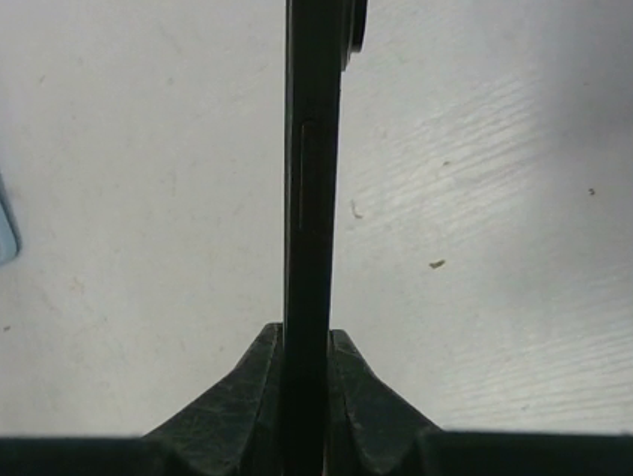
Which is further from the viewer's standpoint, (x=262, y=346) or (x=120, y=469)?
(x=262, y=346)

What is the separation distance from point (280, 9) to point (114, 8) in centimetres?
12.8

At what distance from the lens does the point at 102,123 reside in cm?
39.5

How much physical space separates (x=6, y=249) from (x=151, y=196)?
6.97 inches

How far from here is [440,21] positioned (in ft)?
0.855

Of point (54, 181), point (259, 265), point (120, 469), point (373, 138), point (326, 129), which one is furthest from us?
point (54, 181)

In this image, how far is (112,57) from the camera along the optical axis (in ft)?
1.240

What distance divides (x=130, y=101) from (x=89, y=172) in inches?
2.69

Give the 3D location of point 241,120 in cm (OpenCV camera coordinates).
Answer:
(-4.1, -6.5, 33.1)

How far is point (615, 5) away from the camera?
22.4 cm

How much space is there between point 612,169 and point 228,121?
0.200 m

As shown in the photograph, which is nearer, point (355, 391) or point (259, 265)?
point (355, 391)

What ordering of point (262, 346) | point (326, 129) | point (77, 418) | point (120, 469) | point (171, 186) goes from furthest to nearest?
point (77, 418)
point (171, 186)
point (262, 346)
point (326, 129)
point (120, 469)

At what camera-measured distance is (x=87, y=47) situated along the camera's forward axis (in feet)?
1.278

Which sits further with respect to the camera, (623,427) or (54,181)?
(54,181)

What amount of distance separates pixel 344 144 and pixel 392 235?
0.169 ft

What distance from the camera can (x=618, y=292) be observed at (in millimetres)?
239

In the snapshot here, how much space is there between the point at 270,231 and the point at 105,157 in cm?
14.3

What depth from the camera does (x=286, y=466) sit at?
10.9 centimetres

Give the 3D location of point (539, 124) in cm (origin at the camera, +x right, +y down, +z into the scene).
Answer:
(9.2, -4.7, 24.5)

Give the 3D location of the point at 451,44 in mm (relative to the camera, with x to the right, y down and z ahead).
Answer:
(59, -84, 260)

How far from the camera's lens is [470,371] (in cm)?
28.1

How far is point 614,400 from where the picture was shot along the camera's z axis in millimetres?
247
